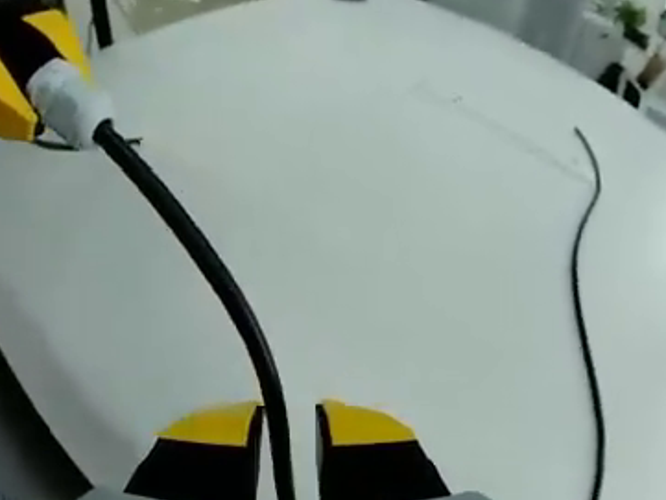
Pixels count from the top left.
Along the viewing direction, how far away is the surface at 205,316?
25.5 centimetres
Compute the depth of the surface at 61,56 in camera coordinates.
9.5 centimetres
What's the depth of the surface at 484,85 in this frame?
59.4 centimetres
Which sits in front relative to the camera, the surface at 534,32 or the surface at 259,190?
The surface at 259,190
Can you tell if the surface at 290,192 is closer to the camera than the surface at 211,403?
No
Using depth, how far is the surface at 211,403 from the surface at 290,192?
19.7 centimetres
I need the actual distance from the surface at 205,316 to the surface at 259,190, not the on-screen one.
13.3 centimetres
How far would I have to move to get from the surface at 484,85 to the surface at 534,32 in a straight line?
53.6 centimetres
